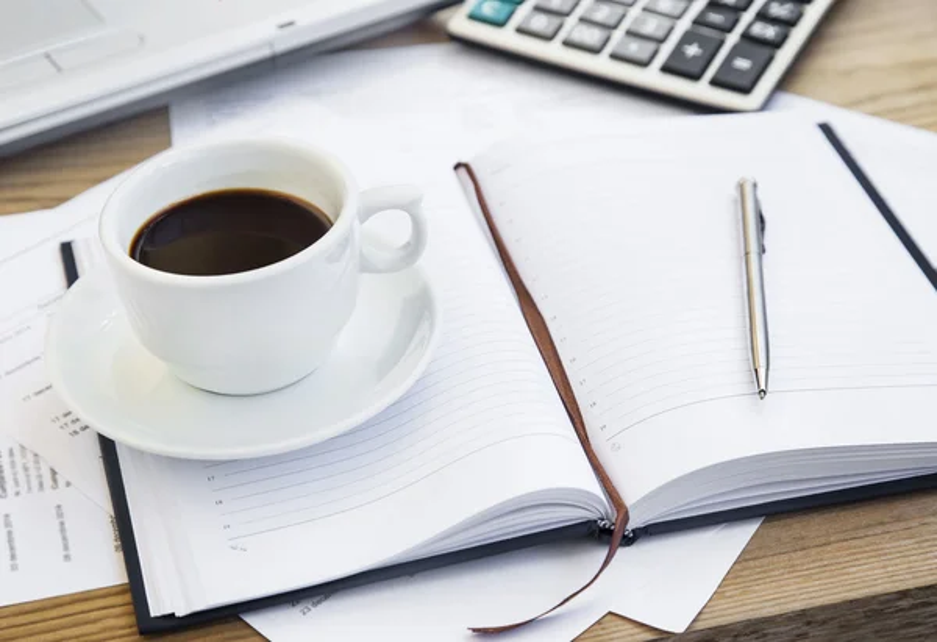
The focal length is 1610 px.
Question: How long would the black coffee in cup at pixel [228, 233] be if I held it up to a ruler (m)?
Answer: 0.073 m

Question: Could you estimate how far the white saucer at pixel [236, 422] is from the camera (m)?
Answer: 0.585 m

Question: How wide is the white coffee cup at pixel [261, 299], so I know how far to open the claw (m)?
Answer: 0.090 m

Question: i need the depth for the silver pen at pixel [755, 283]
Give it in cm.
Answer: 63.6 cm

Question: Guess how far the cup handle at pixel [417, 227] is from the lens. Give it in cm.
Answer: 60.3 cm

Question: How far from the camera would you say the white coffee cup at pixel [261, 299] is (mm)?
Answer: 555 mm

